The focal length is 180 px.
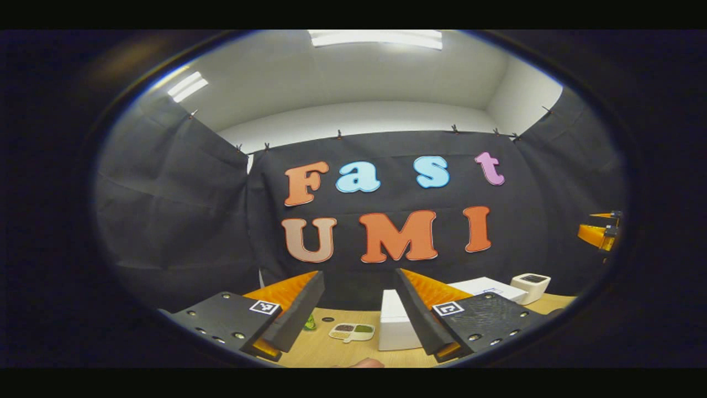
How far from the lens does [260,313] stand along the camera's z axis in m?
0.053

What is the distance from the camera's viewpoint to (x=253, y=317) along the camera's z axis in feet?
0.158

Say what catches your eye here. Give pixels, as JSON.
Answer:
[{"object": "microwave oven", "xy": [396, 327]}, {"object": "small food tray", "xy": [352, 331]}, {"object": "wooden table", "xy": [320, 351]}]
